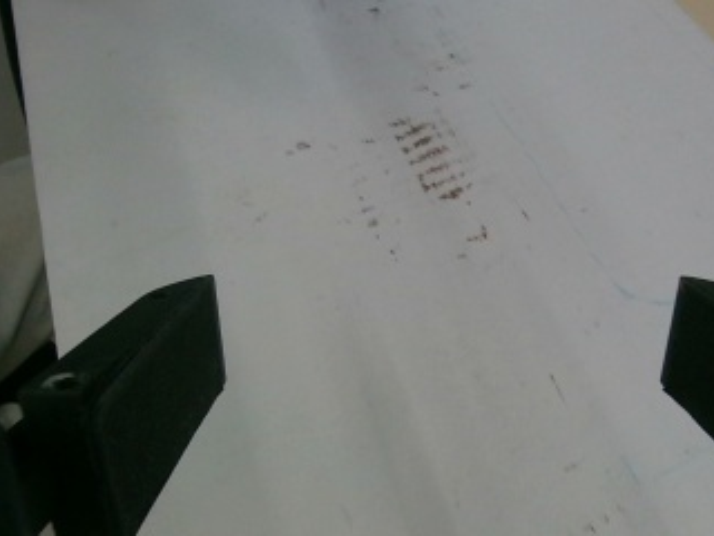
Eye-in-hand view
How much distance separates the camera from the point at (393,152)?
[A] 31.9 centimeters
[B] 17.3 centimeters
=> A
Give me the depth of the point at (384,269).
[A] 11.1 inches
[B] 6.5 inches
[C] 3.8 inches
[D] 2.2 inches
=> A
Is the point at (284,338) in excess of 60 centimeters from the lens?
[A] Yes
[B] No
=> B
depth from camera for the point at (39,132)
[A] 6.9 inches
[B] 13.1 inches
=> B
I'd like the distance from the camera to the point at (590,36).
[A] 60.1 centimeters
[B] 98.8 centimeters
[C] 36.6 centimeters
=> C
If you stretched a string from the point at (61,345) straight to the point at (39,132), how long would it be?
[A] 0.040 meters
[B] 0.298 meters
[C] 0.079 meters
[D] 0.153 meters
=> D
